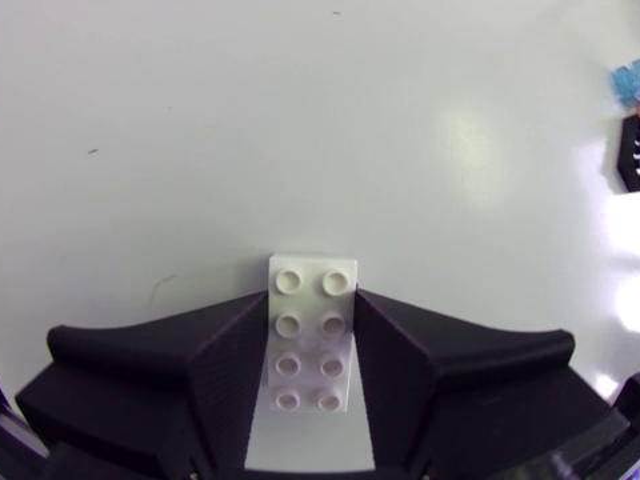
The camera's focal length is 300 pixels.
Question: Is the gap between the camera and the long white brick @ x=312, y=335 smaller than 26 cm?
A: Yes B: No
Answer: A: Yes

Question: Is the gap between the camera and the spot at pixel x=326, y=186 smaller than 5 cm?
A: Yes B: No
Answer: B: No

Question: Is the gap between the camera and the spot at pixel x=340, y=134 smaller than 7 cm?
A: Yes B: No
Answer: B: No

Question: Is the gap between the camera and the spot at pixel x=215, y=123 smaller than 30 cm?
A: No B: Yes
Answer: B: Yes

